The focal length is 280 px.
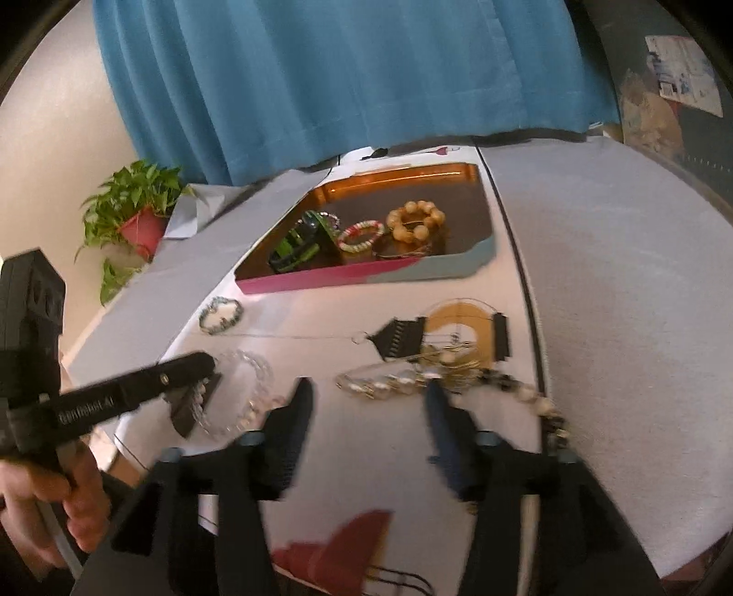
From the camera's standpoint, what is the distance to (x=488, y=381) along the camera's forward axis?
0.123m

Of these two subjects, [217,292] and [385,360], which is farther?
[217,292]

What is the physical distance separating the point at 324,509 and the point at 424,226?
21.2 centimetres

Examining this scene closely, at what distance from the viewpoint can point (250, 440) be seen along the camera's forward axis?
0.075 m

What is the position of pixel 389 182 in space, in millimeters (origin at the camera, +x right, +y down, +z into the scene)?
(31, -189, 387)

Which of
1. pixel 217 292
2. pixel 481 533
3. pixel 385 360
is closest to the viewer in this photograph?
pixel 481 533

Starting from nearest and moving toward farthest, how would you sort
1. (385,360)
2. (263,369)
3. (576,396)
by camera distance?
(576,396), (385,360), (263,369)

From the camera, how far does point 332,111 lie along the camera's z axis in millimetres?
529

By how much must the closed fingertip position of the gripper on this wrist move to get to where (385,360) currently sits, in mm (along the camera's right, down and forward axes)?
(9, -9, 24)

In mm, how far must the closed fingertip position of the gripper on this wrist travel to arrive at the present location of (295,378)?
55

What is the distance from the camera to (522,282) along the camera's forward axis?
16.3cm

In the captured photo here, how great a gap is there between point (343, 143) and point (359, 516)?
69.1 cm

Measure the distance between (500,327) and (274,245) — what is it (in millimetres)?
272

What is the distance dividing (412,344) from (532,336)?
67mm

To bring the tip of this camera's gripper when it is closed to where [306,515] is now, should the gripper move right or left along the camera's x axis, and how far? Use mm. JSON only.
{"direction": "left", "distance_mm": 28}

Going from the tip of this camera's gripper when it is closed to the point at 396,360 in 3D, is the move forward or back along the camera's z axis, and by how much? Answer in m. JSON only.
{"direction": "forward", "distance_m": 0.022}

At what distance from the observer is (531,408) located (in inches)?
4.15

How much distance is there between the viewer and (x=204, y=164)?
618mm

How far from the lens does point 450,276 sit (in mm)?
186

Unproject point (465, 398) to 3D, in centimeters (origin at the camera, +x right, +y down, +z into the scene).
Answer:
(4.5, 4.1, 12.1)

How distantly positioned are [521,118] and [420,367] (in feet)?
1.680

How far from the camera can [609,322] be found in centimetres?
11.8

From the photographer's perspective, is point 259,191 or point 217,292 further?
point 259,191

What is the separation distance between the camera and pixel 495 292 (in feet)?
0.540

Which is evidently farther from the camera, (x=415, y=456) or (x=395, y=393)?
(x=395, y=393)

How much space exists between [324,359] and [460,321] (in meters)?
0.083

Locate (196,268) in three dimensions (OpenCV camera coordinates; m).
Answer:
(-0.277, -0.067, 0.392)
